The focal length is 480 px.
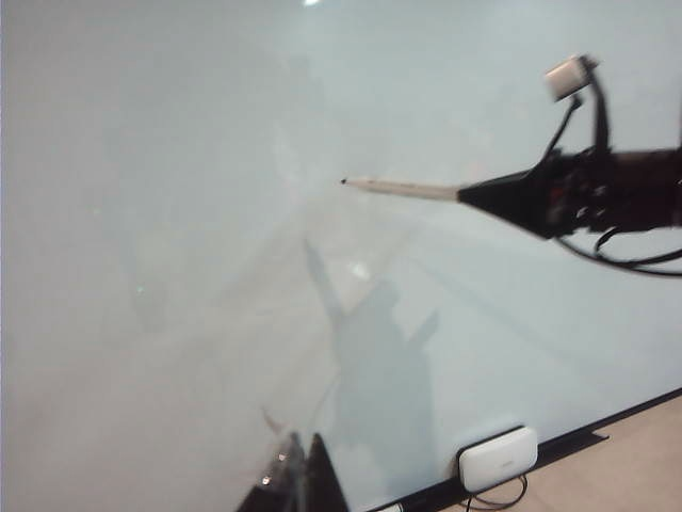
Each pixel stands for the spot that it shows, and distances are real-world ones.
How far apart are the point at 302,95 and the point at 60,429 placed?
427 mm

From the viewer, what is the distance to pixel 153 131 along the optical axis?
467 millimetres

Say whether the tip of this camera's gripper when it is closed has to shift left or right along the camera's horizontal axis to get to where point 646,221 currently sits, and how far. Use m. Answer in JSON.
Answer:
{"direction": "right", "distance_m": 0.217}

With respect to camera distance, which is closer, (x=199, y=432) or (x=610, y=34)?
(x=199, y=432)

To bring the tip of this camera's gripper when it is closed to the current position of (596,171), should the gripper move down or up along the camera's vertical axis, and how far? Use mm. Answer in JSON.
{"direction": "up", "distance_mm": 99}

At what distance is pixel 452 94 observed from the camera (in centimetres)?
57.1

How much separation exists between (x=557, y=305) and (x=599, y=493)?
3.800 ft

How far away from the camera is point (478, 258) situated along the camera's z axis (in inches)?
25.30

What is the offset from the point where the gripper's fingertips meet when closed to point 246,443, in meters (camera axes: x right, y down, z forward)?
(-0.115, 0.185, 0.487)

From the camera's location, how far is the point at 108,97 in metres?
0.45

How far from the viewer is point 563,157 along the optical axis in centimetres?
35.6

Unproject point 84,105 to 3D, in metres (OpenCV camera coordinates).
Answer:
(-0.241, -0.138, 0.442)

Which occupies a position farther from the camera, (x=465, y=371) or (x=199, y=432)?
(x=465, y=371)

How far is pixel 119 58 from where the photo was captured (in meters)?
0.44

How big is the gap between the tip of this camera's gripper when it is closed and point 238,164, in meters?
0.44

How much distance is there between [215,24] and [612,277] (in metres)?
0.65

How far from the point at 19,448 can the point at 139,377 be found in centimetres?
13.2

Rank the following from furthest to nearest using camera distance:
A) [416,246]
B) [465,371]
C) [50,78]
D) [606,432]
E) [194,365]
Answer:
[606,432], [465,371], [416,246], [194,365], [50,78]

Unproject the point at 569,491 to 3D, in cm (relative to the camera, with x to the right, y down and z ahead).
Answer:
(70.0, 74.7, 155.1)

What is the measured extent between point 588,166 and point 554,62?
0.33 metres

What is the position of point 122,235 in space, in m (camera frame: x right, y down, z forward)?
(-0.225, -0.022, 0.480)

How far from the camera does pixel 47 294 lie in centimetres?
46.8

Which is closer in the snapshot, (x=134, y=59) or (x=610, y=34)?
(x=134, y=59)

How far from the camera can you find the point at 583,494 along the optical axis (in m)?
1.53

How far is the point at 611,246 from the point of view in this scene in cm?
72.5

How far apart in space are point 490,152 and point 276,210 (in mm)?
282

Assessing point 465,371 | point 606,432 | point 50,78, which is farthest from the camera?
point 606,432
